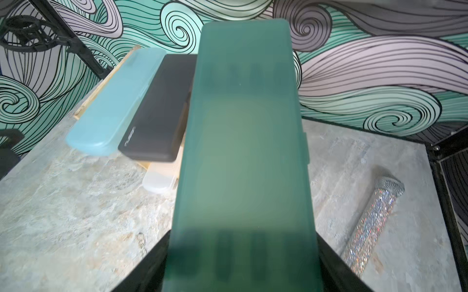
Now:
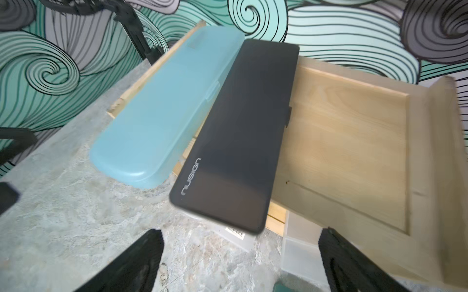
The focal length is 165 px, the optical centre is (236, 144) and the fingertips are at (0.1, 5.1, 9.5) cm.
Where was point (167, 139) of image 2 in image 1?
[116, 122]
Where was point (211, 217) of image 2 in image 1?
[142, 154]
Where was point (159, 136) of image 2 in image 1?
[109, 122]
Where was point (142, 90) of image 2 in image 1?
[96, 98]
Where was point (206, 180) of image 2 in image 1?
[139, 137]
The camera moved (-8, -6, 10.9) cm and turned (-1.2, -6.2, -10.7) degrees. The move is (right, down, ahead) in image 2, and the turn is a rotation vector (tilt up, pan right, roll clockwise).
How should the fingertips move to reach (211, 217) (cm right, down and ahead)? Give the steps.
Same point in image 1: (142, 154)
Lens distortion: small
Without the rotation = (142, 154) rotated by (1.2, 6.2, 10.7) degrees = (164, 135)
Disparity in y = 135 − 217 = -82 px
Pixels from centre = 135 − 144 = -9 px
Depth = (focal length × move down − pixels from centre × move ahead) / disparity = (165 × (-6) − (-9) × 10.9) / (-82) = (-990 − (-98.1)) / (-82) = -891.9 / (-82) = 10.9 cm
Right of the camera ≈ -1.7 cm
Down from the camera ≈ 4.6 cm
From the fingertips = (right, down, depth) − fingertips = (-1.7, 4.6, 10.9) − (0.1, 5.1, 9.5) = (-1.8, -0.5, 1.4) cm
Between the fingers? maybe
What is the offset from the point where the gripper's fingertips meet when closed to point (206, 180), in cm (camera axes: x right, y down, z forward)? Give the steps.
Same point in image 1: (139, 137)
Lens distortion: small
Without the rotation = (139, 137) rotated by (1.2, 6.2, 10.7) degrees = (164, 119)
Disparity in y = 119 − 180 = -61 px
Pixels from centre = 119 − 144 = -25 px
Depth = (focal length × move down − pixels from centre × move ahead) / disparity = (165 × (-6) − (-25) × 10.9) / (-61) = (-990 − (-272.5)) / (-61) = -717.5 / (-61) = 11.8 cm
Right of the camera ≈ -2.2 cm
Down from the camera ≈ 2.4 cm
From the fingertips = (right, down, depth) − fingertips = (-2.2, 2.4, 11.8) − (0.1, 5.1, 9.5) = (-2.3, -2.7, 2.3) cm
Between the fingers? no
